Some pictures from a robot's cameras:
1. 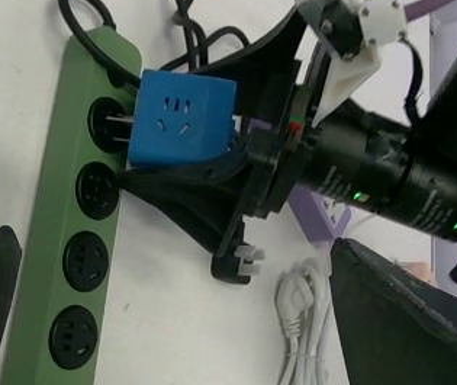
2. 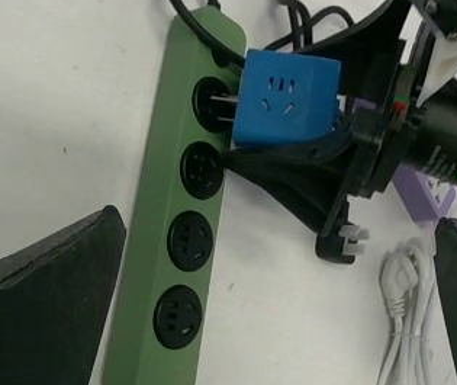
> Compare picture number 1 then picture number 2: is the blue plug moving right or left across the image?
Right.
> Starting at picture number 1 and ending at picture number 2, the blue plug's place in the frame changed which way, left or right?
Right.
